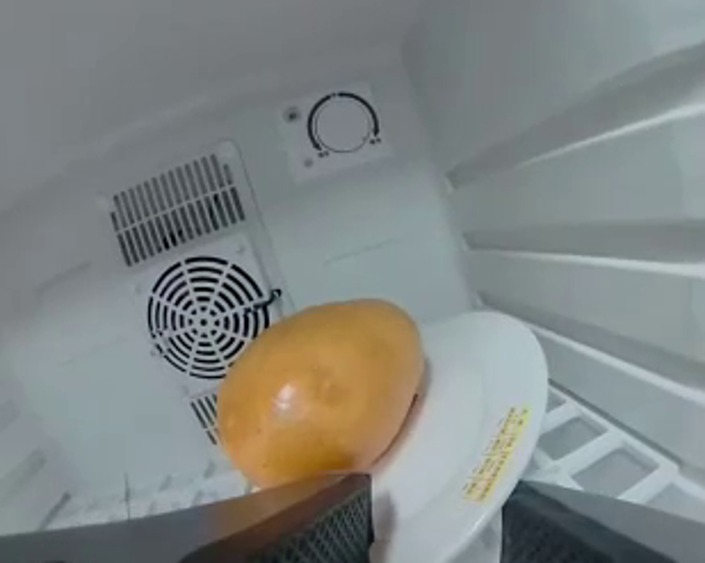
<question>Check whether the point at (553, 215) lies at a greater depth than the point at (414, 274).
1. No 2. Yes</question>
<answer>1</answer>
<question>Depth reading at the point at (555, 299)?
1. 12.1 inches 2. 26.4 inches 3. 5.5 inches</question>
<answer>3</answer>
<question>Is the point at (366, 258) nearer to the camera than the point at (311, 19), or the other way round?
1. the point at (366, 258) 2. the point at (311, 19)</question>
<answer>2</answer>
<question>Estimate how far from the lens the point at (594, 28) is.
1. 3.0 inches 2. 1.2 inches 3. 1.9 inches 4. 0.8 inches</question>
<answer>1</answer>
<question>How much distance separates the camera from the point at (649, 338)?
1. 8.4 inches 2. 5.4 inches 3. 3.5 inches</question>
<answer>3</answer>
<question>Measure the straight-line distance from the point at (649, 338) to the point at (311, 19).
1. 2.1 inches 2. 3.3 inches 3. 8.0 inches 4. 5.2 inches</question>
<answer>3</answer>
